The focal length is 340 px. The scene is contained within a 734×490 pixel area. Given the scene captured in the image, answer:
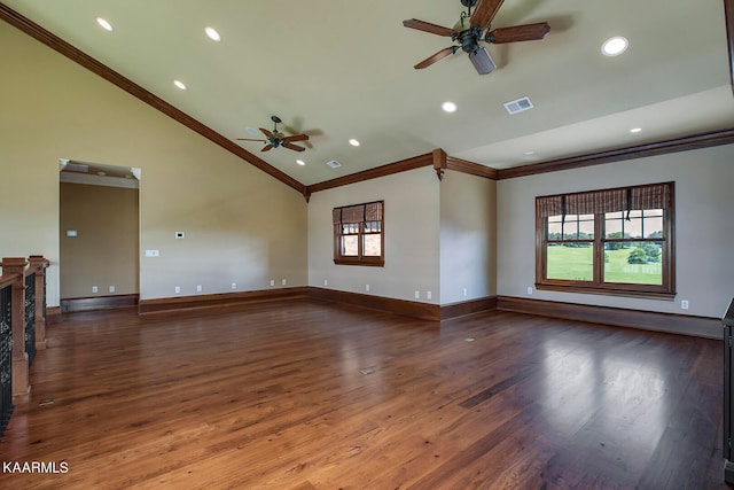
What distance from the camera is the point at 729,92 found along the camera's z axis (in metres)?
3.55

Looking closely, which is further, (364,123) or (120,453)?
(364,123)

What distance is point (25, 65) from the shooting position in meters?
5.67

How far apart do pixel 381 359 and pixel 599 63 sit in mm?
3880

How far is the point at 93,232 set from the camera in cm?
725

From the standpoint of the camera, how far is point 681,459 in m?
2.02

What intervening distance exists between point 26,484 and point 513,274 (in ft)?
22.8

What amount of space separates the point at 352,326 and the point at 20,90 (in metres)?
6.72

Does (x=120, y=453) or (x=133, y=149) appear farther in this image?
(x=133, y=149)

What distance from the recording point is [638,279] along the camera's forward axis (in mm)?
5430

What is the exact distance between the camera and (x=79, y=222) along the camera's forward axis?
7125 millimetres

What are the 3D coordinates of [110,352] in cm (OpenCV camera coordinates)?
(-311, 131, 414)

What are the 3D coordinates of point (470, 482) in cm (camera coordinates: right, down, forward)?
(55, 126, 181)

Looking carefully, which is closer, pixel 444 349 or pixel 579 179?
pixel 444 349

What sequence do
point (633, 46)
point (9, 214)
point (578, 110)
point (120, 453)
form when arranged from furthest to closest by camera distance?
point (9, 214), point (578, 110), point (633, 46), point (120, 453)

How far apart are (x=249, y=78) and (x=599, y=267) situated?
652 centimetres

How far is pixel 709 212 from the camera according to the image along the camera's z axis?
4785mm

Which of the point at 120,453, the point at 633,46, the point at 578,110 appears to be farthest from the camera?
the point at 578,110

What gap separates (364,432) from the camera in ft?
7.66

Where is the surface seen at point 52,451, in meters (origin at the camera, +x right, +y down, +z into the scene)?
(-1.93, 1.26, 2.09)

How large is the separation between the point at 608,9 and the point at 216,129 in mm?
6815

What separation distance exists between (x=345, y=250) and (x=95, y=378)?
5.26 m

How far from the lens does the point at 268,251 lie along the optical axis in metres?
8.27
